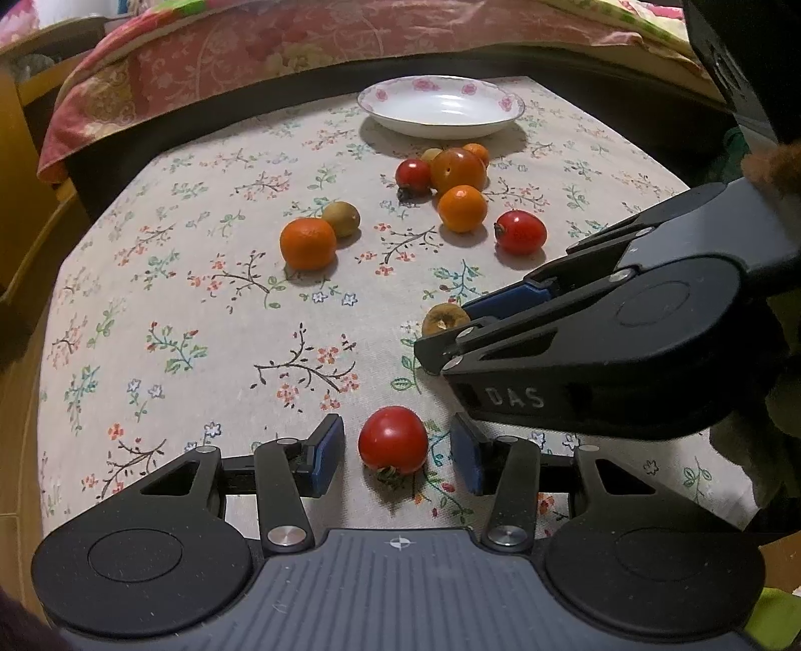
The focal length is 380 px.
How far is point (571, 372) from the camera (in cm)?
7.1
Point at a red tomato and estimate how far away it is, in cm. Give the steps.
Position in the image: (394, 439)
Edges: (357, 446), (427, 436)
Apparent span = sqrt((427 - 357)^2 + (446 - 436)^2) = 71 px
True span: about 2.8 cm
Distance = focal length * true span / apparent span = 380 * 2.8 / 71 = 15.0 cm
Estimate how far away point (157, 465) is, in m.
0.147
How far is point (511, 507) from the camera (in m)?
0.070
